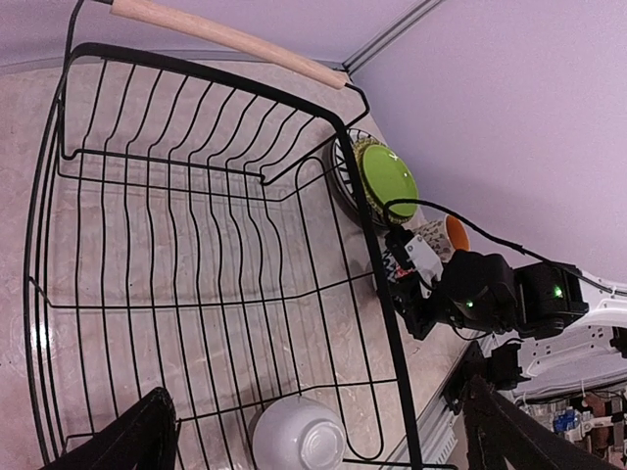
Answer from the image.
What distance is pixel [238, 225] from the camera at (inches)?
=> It's about 17.3 in away.
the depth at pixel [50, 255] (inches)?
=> The depth is 10.9 in.
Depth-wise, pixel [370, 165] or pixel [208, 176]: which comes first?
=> Going with pixel [208, 176].
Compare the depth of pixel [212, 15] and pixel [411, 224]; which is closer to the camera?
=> Pretty sure it's pixel [212, 15].
